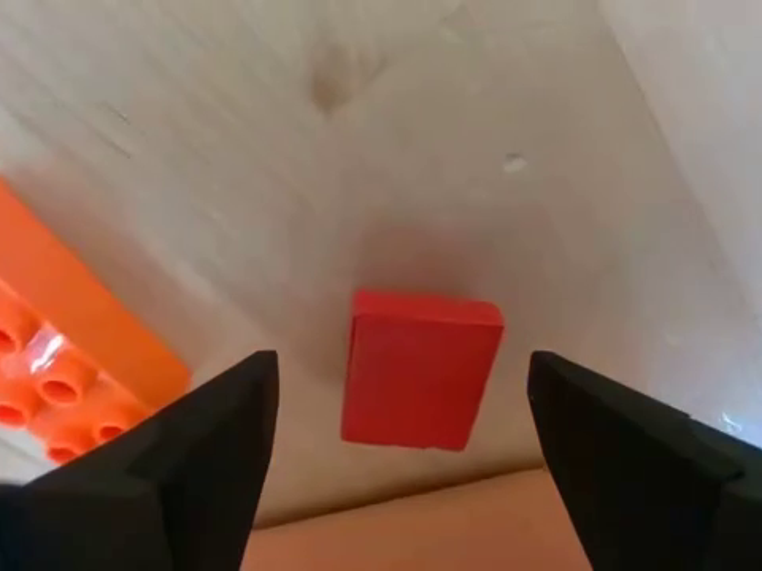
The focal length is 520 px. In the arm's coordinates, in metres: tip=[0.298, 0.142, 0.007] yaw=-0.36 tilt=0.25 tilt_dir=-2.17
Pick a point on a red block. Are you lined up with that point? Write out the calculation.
Red block: at (426, 338)
Where the gripper would land: (412, 365)
Offset right in the image ~ 0.003 m
Offset up in the image ~ 0.007 m
Image right, in the arm's axes = (cos(yaw), sin(yaw)) = (cos(-0.36), sin(-0.36)) = (0.936, -0.352)
Image up, in the arm's axes = (-sin(yaw), cos(yaw)) = (0.352, 0.936)
Move = offset right * image right + offset up * image up = 0.003 * (0.936, -0.352) + 0.007 * (0.352, 0.936) = (0.005, 0.005) m
New position = tip + move = (0.298, 0.142) + (0.005, 0.005) = (0.303, 0.147) m
Distance to move = sqrt(0.005**2 + 0.005**2) = 0.007 m
Lined up (within 0.02 m)? 0.007 < 0.02, so yes
